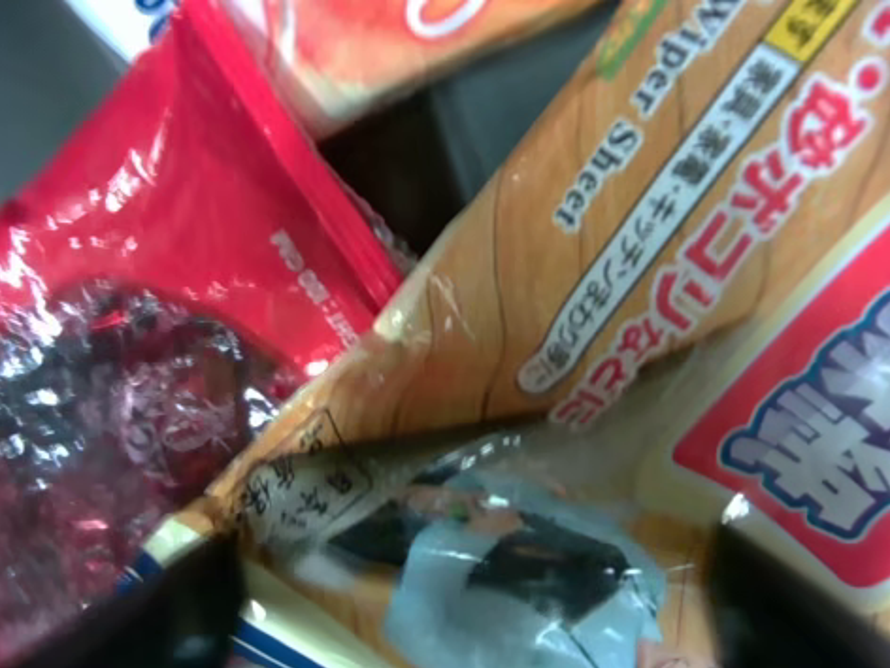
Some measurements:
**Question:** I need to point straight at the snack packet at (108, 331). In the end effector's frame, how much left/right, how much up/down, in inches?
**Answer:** 2.2 inches left, then 1.3 inches up

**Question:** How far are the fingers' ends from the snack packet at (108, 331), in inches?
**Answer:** 2.6 inches

